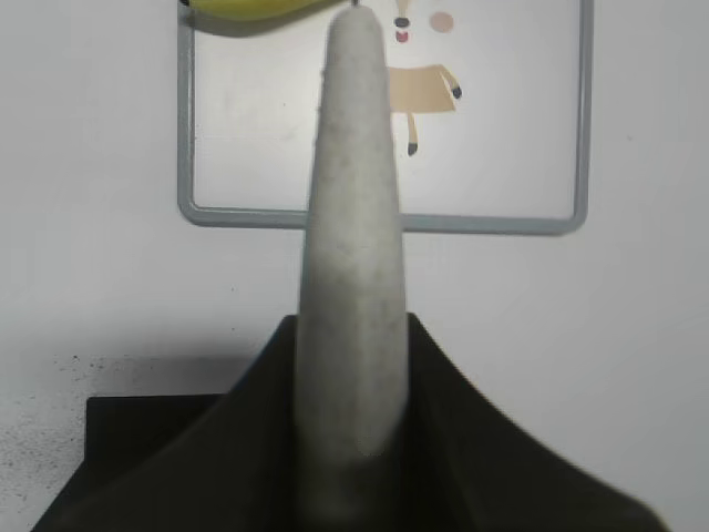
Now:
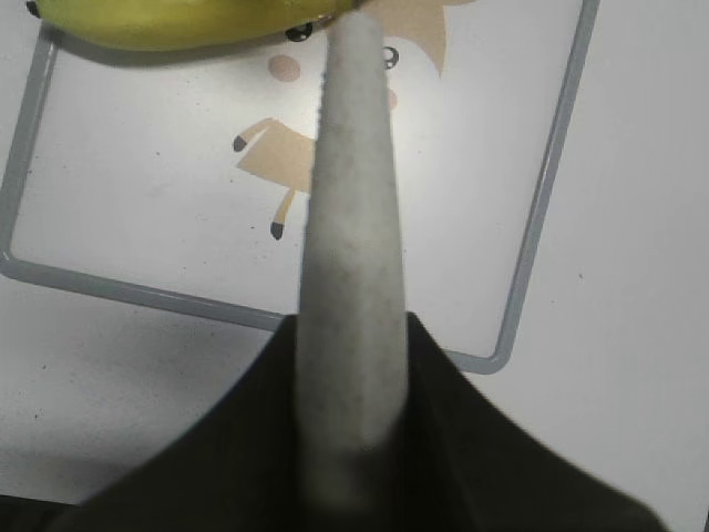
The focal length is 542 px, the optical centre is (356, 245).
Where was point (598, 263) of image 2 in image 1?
[644, 126]
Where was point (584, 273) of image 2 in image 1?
[634, 136]
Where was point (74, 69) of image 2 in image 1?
[210, 45]
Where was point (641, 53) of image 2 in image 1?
out of view
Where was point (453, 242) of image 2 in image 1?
[525, 130]
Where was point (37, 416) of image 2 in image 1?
[234, 325]
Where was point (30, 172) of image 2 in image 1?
[195, 135]
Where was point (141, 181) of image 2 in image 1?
[277, 127]
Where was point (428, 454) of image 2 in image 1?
on the gripper
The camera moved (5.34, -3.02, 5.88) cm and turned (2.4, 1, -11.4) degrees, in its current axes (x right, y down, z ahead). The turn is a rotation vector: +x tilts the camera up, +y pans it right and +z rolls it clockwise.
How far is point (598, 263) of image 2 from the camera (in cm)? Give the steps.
Same point in image 1: (644, 126)
Lens distortion: small
With the camera's turn undone = (644, 126) rotated by (-2.4, -1, 11.4) degrees = (646, 208)
Disparity in y = 208 - 263 = -55 px
Pixels from centre = 208 - 245 = -37 px
Depth = (focal length * move down - pixels from centre * move ahead) / disparity = (542 * (-3.02) - (-37) * 5.88) / (-55) = (-1636.84 - (-217.56)) / (-55) = -1419.28 / (-55) = 25.8 cm
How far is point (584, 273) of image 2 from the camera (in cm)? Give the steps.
Same point in image 1: (634, 136)
Lens distortion: small
With the camera's turn undone = (634, 136) rotated by (-2.4, -1, 11.4) degrees = (634, 215)
Disparity in y = 215 - 273 = -58 px
Pixels from centre = 215 - 245 = -30 px
Depth = (focal length * move down - pixels from centre * move ahead) / disparity = (542 * (-3.02) - (-30) * 5.88) / (-58) = (-1636.84 - (-176.4)) / (-58) = -1460.44 / (-58) = 25.2 cm
